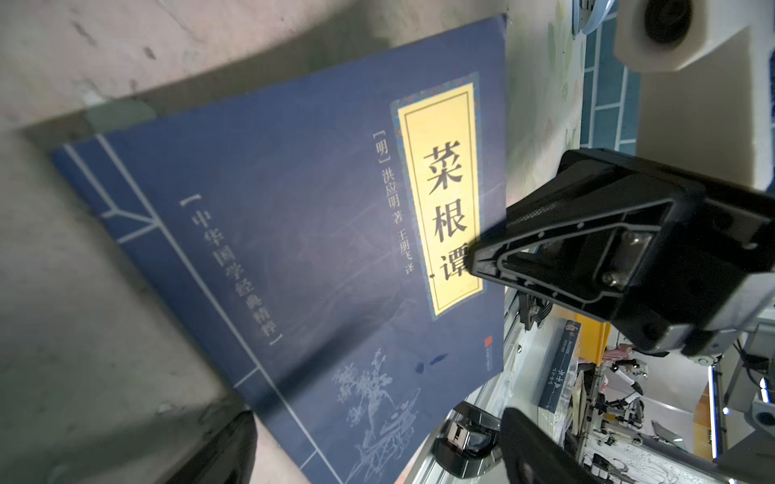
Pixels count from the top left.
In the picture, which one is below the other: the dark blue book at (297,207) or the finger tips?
The finger tips appear below the dark blue book at (297,207) in the picture.
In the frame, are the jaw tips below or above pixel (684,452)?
In the frame, the jaw tips are above pixel (684,452).
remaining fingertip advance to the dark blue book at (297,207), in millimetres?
It's 20 mm.
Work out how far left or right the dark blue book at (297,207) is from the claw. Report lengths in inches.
Estimate: 1 in left.
